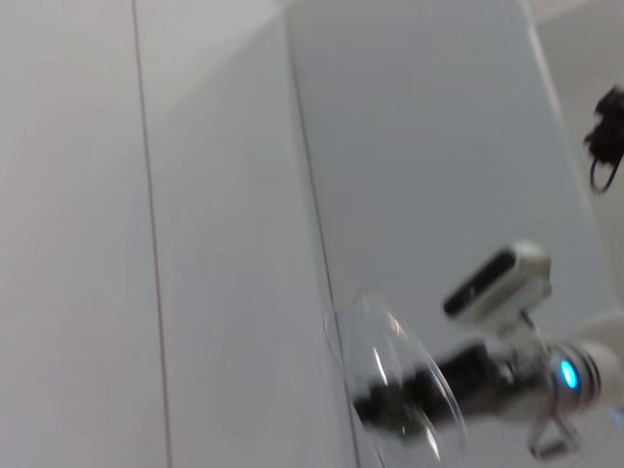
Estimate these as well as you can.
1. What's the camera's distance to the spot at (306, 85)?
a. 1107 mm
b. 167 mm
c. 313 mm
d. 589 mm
a
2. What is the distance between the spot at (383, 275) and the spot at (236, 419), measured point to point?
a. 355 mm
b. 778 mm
a
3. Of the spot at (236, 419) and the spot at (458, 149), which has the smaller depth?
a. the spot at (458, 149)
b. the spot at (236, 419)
b
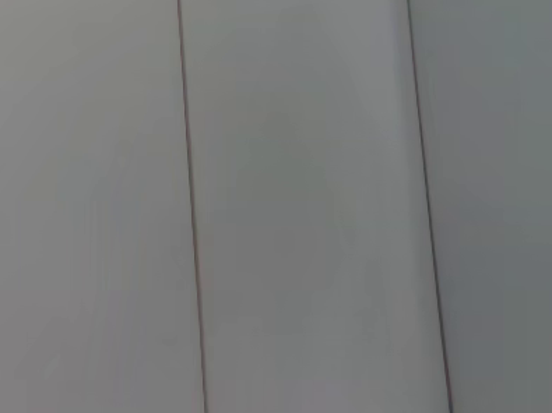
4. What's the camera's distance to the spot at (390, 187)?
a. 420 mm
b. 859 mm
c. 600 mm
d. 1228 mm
b
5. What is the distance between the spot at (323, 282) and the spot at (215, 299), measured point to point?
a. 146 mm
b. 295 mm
a
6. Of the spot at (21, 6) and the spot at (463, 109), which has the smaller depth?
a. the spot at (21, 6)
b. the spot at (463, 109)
a
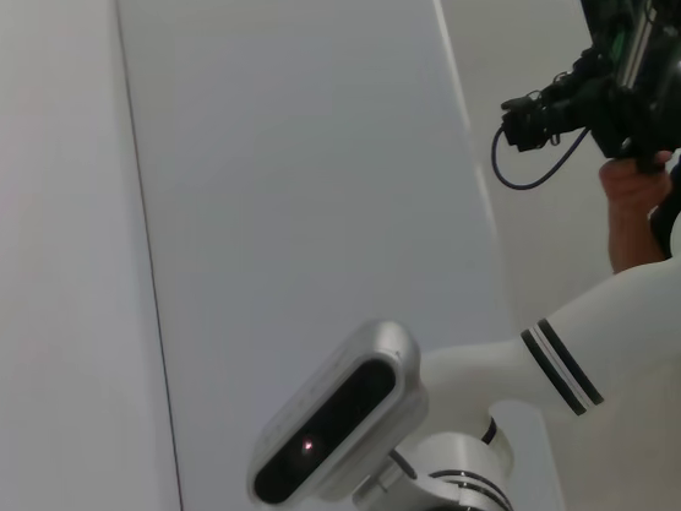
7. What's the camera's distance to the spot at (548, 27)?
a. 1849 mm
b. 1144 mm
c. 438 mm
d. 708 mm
a
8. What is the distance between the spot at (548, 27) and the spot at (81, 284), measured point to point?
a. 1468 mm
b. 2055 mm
a
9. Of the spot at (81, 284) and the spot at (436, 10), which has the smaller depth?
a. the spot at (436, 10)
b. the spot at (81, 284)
b
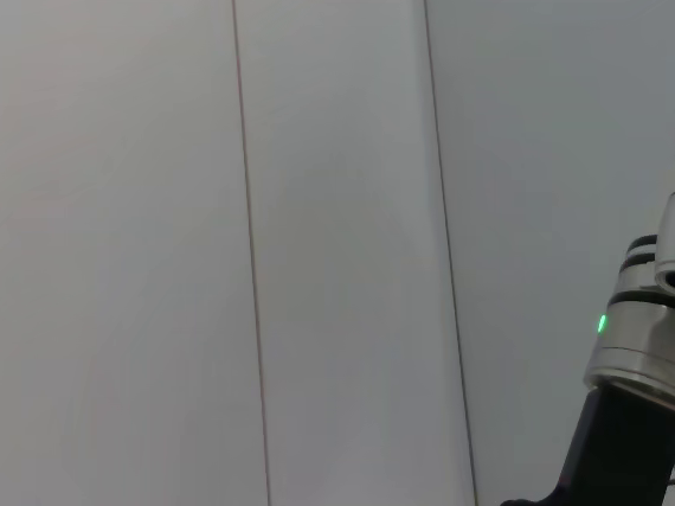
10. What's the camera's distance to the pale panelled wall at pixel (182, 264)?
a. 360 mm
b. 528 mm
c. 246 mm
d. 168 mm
b
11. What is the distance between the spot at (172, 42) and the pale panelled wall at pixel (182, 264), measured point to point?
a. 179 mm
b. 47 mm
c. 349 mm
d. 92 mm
a
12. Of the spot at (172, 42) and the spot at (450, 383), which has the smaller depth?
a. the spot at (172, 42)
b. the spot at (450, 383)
a
